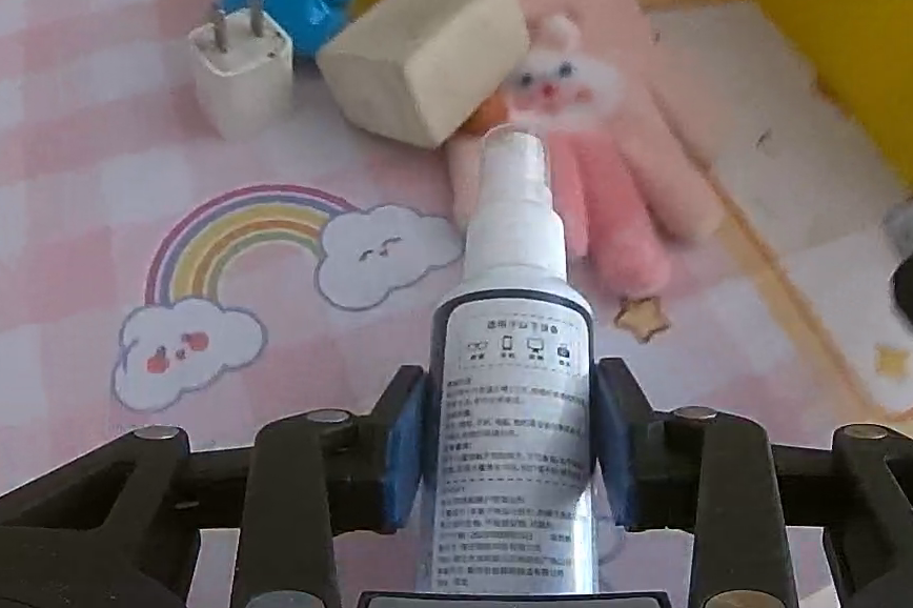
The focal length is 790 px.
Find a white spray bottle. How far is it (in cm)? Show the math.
Position in the image: (512, 360)
Opposite edges: (431, 357), (591, 364)
Size in pixels = sqrt((591 - 431)**2 + (364 - 357)**2) = 160 px
True size ~ 2.7 cm
Distance = focal length * true size / size in pixels = 790 * 2.7 / 160 = 13.3 cm
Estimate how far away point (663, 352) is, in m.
0.21
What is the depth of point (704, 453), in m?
0.09
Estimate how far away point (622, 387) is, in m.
0.12
